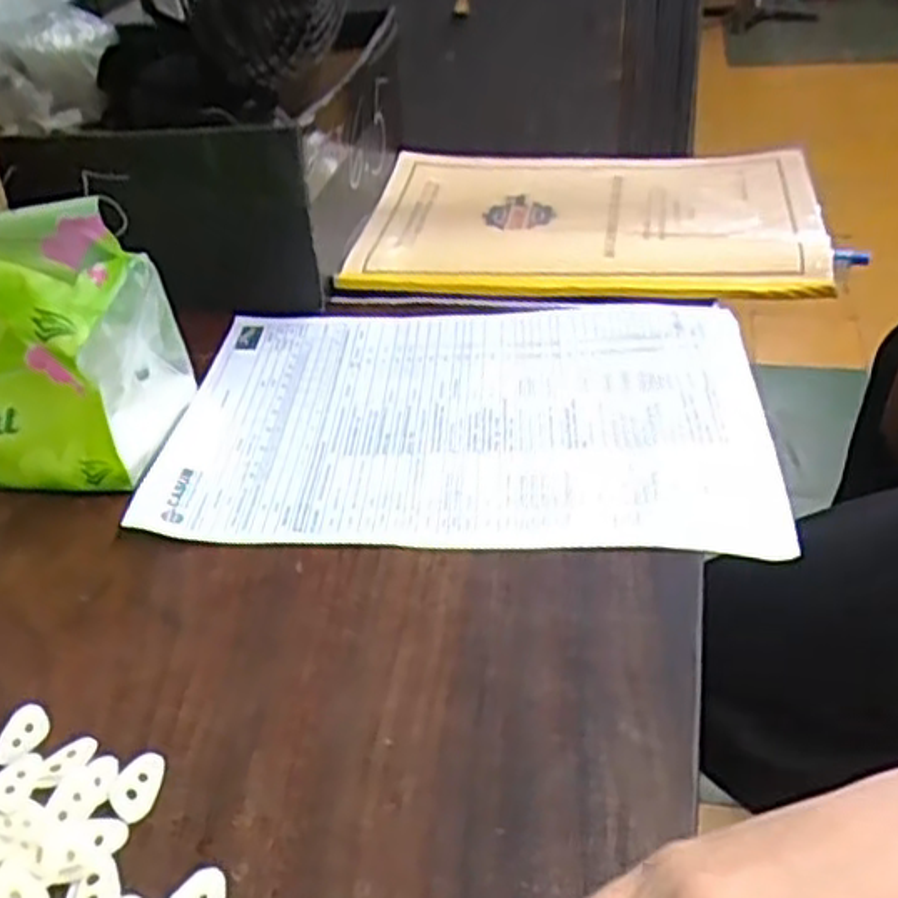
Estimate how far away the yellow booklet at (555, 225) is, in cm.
68.5
